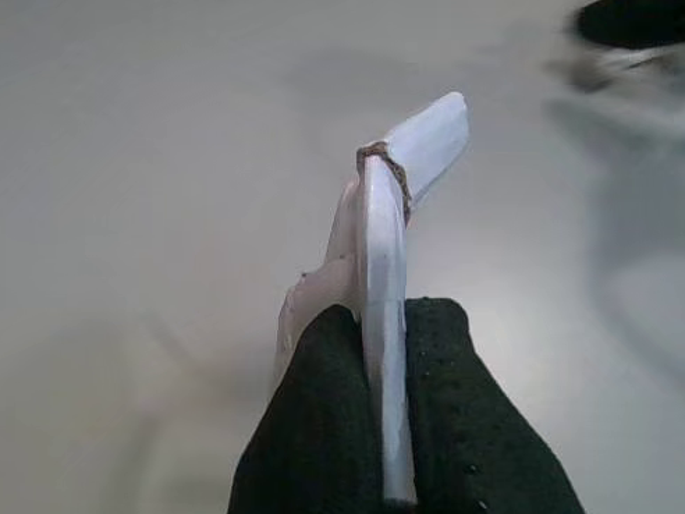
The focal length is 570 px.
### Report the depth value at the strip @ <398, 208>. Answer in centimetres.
9cm

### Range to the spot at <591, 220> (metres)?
0.23m

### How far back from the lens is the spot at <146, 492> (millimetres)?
167mm

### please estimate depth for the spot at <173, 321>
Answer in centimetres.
21cm

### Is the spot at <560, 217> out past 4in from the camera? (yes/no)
yes

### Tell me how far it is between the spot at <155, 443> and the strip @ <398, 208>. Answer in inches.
5in

